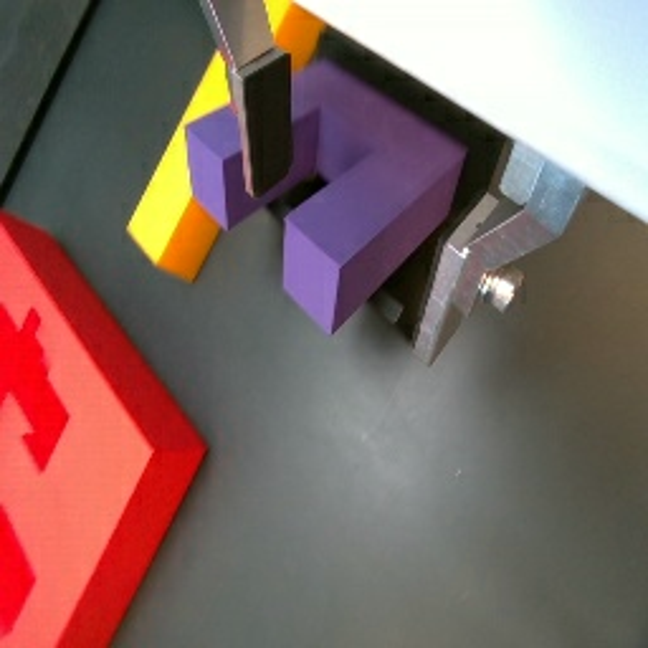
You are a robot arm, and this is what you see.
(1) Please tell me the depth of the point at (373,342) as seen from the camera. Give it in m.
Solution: Somewhere near 0.236 metres.
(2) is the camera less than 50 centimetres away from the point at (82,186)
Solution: yes
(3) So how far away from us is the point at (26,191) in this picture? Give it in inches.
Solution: 15.1 inches, roughly.
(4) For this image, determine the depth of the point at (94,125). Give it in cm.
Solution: About 35.9 centimetres from the camera.
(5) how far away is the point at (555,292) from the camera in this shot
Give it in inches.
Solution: Its depth is about 8.0 inches.
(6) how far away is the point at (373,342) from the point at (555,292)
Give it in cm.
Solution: Close to 9.8 centimetres.
